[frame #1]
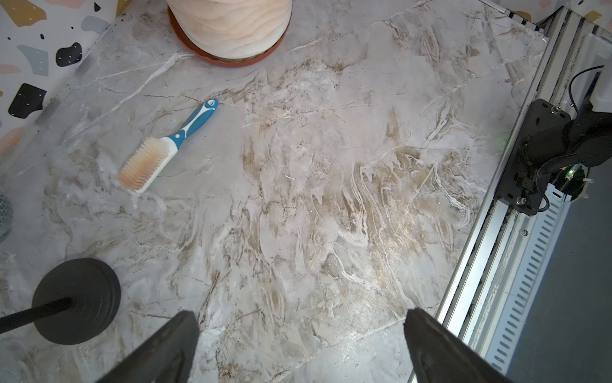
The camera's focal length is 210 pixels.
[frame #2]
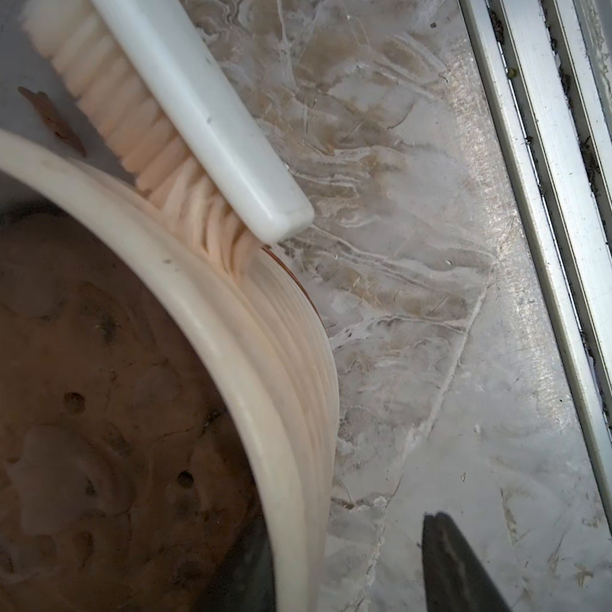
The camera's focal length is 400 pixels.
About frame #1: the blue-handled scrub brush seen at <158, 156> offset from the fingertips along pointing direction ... 10 inches
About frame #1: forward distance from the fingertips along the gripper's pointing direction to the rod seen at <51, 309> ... 5 inches
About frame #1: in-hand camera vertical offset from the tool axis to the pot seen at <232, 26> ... Up 6 inches
